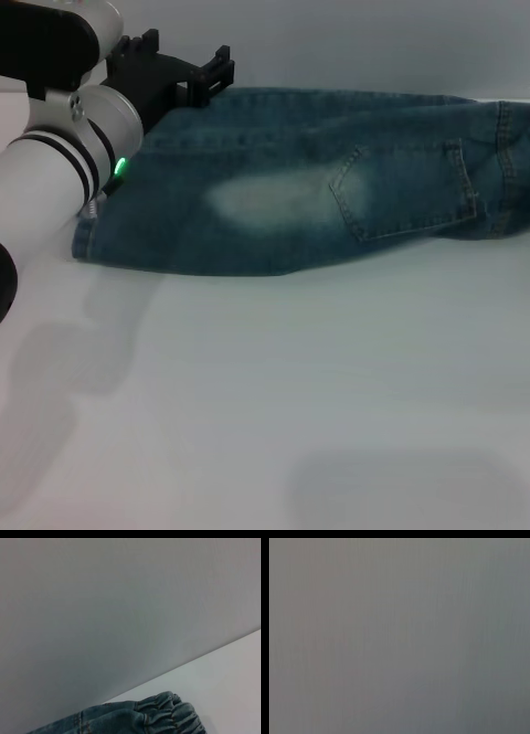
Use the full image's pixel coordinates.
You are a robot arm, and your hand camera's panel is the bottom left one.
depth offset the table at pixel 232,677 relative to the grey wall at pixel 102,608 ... 65 millimetres
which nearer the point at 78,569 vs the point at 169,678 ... the point at 78,569
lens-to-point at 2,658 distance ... 287 millimetres
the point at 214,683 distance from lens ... 345 millimetres
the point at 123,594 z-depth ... 272 millimetres
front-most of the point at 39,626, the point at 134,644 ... the point at 39,626
